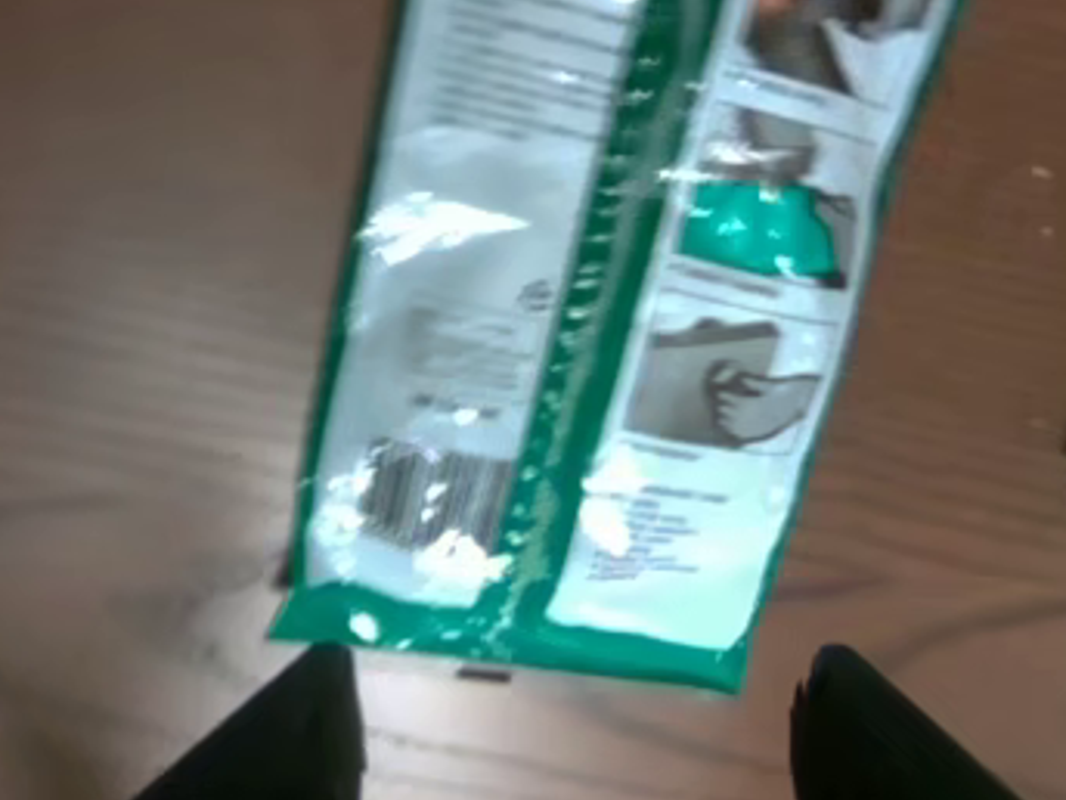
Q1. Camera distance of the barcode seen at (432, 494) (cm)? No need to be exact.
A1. 26 cm.

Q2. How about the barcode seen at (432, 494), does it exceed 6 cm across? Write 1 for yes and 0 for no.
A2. 0

